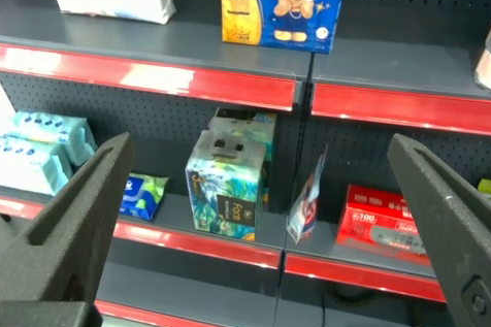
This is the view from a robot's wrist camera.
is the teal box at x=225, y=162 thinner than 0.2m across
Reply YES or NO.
YES.
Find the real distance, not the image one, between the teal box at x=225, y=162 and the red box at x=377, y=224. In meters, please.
0.312m.
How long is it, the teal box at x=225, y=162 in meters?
0.212m.
